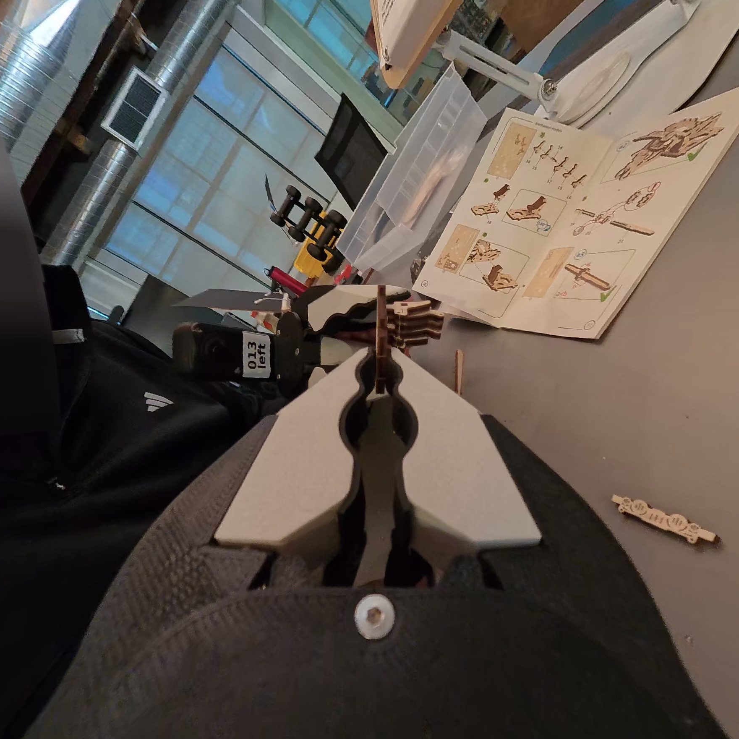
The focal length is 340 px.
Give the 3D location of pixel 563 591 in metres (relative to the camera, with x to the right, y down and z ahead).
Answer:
(0.032, 0.037, 0.053)

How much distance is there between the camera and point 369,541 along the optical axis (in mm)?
265

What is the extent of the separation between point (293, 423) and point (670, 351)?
16.9 centimetres

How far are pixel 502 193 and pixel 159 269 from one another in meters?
5.39

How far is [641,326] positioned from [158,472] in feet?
1.16

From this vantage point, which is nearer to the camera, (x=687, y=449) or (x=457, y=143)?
(x=687, y=449)

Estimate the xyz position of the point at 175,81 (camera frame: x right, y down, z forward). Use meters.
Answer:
(-2.070, -3.065, 3.837)

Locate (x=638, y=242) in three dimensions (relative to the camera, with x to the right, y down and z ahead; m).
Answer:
(0.156, -0.072, 0.193)

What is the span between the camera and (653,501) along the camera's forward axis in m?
0.12

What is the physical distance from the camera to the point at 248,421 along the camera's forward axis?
0.40m

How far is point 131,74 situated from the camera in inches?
140.04

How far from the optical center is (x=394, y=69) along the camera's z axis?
0.39m

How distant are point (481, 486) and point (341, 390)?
0.05m

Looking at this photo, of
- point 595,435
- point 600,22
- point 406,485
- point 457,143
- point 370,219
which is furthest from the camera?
point 370,219

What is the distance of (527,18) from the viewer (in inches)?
102.08

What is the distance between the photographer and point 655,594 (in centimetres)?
11.1

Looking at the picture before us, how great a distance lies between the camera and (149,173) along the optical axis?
446.1 cm

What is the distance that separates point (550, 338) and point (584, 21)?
52.7 centimetres

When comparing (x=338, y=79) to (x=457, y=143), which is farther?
(x=338, y=79)

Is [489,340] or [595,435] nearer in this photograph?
[595,435]

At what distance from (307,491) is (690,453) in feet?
0.48

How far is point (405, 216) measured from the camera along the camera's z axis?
1.756 ft

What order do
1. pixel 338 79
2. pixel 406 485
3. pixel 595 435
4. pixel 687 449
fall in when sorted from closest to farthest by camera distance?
pixel 406 485, pixel 687 449, pixel 595 435, pixel 338 79
